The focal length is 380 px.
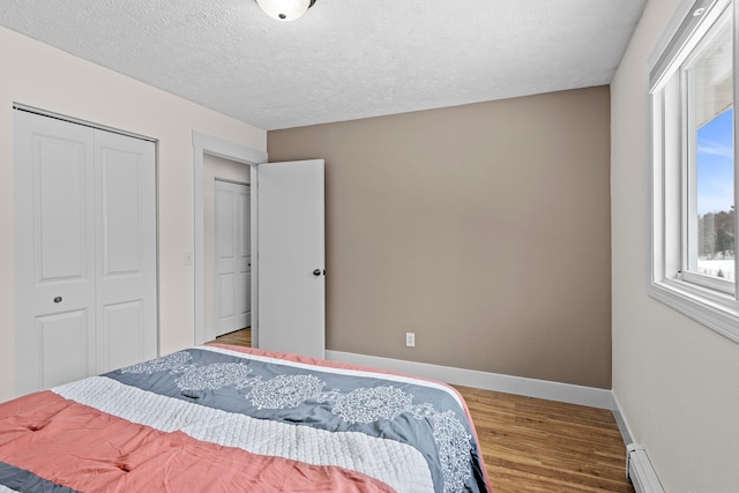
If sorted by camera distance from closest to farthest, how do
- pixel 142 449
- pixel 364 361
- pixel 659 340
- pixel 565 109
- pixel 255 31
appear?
1. pixel 142 449
2. pixel 659 340
3. pixel 255 31
4. pixel 565 109
5. pixel 364 361

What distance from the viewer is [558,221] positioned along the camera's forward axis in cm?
292

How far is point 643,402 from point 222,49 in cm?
308

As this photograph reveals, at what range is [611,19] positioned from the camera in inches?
77.4

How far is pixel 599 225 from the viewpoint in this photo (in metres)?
2.81

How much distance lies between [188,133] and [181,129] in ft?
0.21

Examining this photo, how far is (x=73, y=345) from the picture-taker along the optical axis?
243 centimetres

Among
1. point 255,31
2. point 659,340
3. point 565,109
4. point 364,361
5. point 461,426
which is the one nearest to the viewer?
point 461,426

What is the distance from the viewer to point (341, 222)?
3.72 meters

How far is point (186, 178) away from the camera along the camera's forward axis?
124 inches

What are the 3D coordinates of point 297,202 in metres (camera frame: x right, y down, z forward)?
(-0.72, -0.44, 3.75)

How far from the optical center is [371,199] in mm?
3588

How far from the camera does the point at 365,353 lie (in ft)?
11.9

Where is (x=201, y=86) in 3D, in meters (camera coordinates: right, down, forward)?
(-1.28, -1.22, 2.86)

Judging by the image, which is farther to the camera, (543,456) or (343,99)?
(343,99)

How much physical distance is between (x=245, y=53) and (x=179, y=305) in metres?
2.02

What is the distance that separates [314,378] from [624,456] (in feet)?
6.15

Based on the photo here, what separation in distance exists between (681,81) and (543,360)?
2112 millimetres

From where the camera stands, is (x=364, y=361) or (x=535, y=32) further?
(x=364, y=361)

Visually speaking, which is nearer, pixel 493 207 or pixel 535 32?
pixel 535 32

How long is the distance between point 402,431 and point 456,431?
273mm

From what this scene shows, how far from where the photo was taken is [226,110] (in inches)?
134

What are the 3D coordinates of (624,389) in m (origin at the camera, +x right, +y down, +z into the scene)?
(1.62, 0.91, 2.39)
